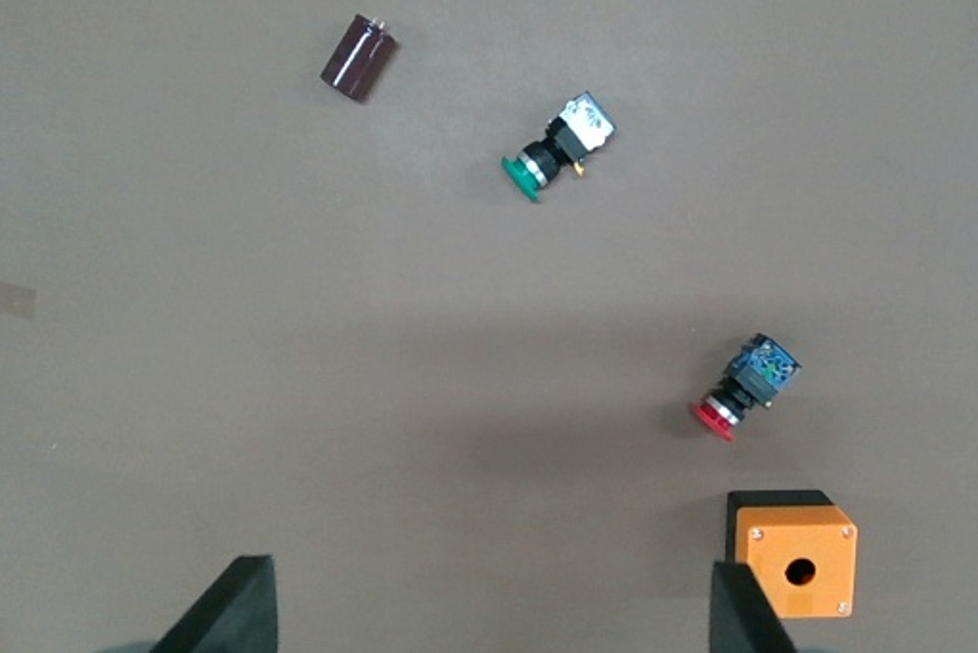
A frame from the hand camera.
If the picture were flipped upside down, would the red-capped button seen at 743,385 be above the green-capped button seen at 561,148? yes
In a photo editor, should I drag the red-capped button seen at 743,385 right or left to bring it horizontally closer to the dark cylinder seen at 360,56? left
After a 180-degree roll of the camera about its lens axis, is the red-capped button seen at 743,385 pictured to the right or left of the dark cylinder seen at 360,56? left
